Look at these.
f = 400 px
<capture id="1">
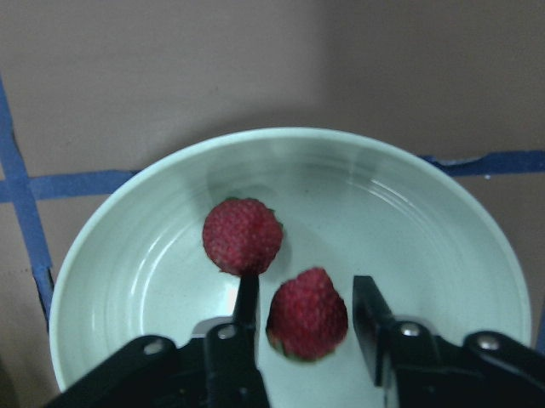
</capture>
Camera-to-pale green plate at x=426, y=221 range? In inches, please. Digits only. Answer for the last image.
6.2
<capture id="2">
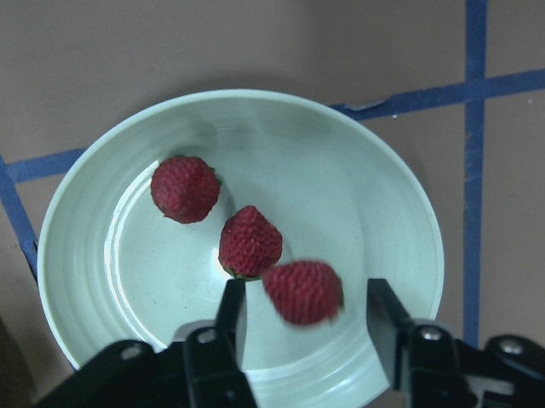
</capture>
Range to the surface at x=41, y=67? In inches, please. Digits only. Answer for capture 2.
7.0
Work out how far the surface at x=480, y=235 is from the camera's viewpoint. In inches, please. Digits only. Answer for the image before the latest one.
6.0
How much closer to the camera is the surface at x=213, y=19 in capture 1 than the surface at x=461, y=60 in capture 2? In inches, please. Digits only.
1.6
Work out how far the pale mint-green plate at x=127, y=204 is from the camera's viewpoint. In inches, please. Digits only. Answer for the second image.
7.6
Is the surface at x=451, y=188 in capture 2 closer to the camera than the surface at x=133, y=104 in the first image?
Nope.
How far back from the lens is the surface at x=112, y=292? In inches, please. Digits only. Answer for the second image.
8.3
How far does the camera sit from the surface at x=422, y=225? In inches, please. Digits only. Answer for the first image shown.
6.3
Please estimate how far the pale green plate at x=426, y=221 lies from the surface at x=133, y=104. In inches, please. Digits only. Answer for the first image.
4.9
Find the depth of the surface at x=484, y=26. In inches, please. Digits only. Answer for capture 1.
5.8
